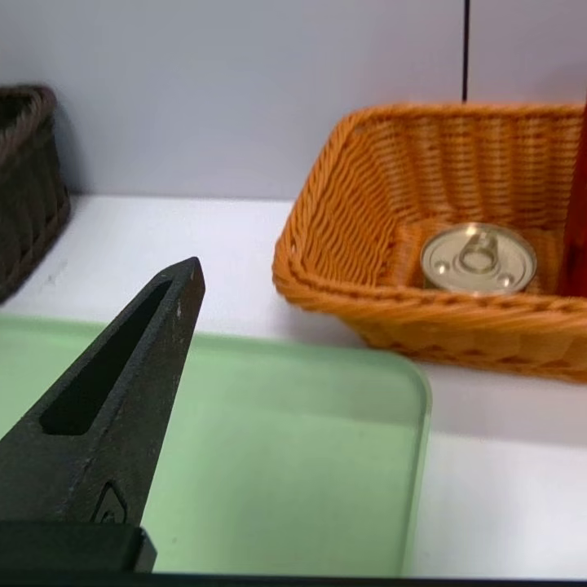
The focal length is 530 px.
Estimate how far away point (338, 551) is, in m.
0.245
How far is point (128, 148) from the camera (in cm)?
45.6
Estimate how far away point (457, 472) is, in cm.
26.9
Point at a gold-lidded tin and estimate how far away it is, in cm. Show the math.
Location: (475, 258)
Endpoints: (421, 251), (537, 266)
Size in the image = sqrt((537 - 421)^2 + (266 - 251)^2) = 117 px
Real size ≈ 6.7 cm
Depth = focal length * real size / size in the image = 530 * 6.7 / 117 = 30.4 cm
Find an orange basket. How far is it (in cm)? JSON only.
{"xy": [425, 168], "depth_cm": 38.2}
